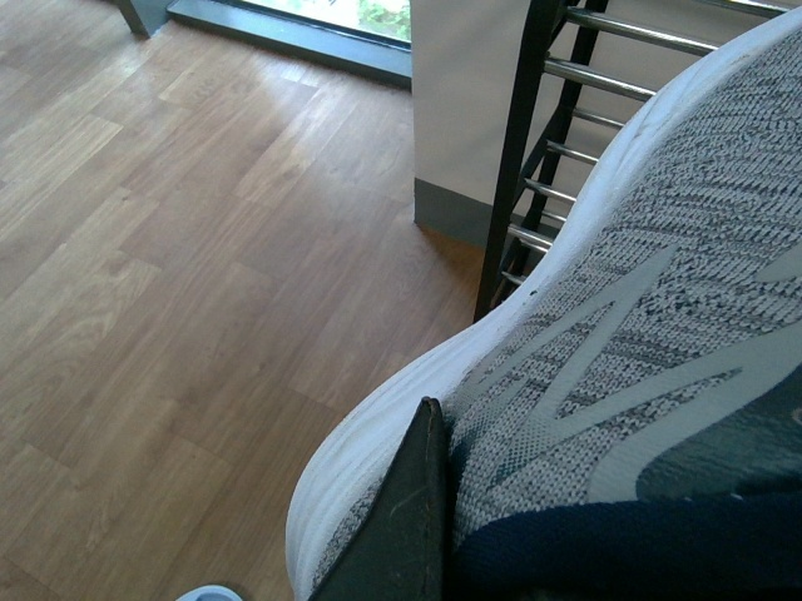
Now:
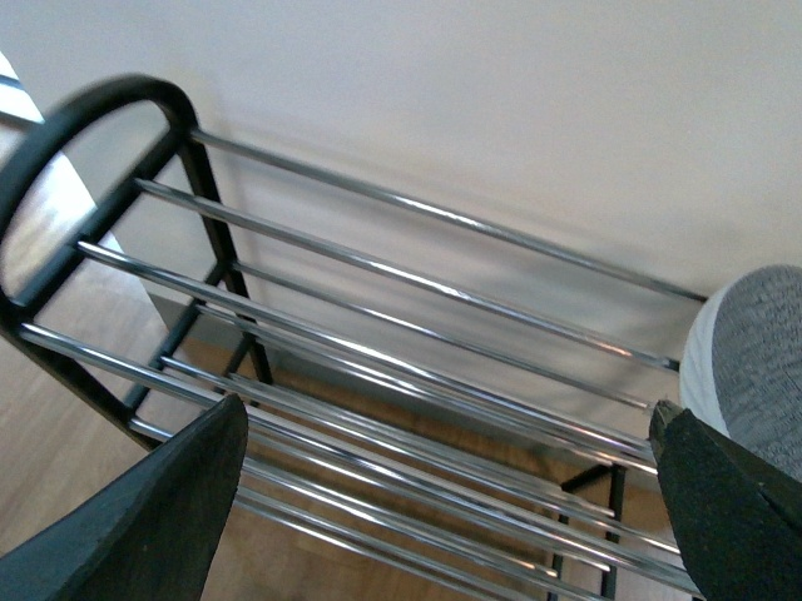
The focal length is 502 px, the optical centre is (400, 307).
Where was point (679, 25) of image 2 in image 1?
out of view
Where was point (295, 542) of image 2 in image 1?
hidden
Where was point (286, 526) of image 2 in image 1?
hidden
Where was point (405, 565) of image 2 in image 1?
hidden
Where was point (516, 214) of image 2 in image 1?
out of view
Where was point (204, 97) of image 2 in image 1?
out of view
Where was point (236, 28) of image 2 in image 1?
out of view
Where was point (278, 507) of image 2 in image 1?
hidden
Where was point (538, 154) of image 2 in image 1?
out of view
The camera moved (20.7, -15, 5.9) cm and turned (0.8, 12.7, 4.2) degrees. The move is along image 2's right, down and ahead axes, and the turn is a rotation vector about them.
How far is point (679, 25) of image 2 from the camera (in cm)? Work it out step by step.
In image 1: out of view, so can't triangulate
Estimated depth ~ 22.7 cm
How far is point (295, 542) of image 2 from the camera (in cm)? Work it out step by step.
In image 1: hidden, so can't triangulate
Estimated depth ~ 68.6 cm
